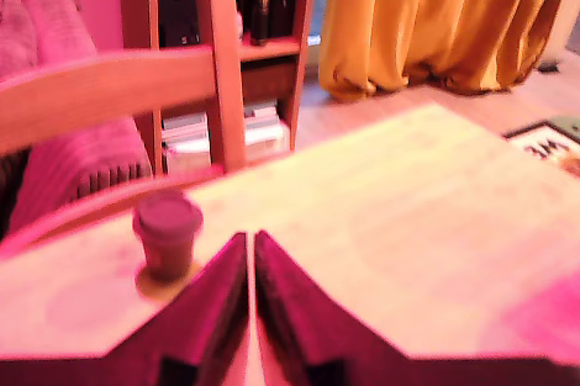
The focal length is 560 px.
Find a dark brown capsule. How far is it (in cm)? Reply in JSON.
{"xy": [168, 232], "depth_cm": 27.6}
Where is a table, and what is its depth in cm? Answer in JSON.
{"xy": [422, 232], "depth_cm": 34.1}
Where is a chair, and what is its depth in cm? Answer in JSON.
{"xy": [48, 85], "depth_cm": 45.7}
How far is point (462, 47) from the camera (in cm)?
194.2
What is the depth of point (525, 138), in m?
1.745
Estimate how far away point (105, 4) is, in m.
1.311
